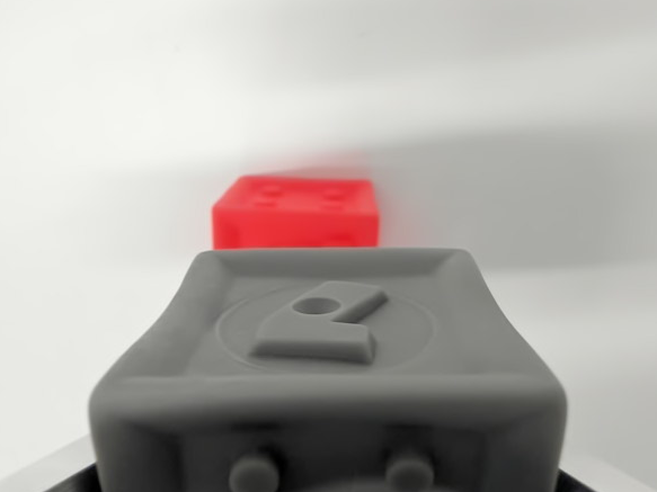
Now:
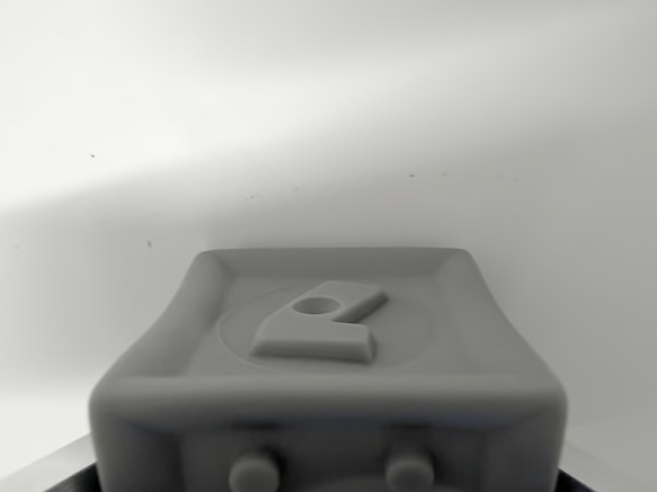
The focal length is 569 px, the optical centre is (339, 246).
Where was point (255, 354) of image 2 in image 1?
moved
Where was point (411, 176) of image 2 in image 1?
out of view
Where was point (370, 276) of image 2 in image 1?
moved
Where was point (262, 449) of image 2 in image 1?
moved
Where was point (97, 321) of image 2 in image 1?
out of view
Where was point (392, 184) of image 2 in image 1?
out of view
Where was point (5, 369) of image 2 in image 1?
out of view
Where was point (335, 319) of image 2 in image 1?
moved
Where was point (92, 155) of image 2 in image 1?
out of view
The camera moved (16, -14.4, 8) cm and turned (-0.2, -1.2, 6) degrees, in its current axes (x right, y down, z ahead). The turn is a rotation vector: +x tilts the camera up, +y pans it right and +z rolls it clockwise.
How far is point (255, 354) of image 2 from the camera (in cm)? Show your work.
Match in image 1: it moved, so can't triangulate
Depth by eye ≈ 7.9 cm
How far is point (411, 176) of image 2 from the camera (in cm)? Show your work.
Match in image 1: out of view, so can't triangulate
Depth by eye ≈ 11.5 cm
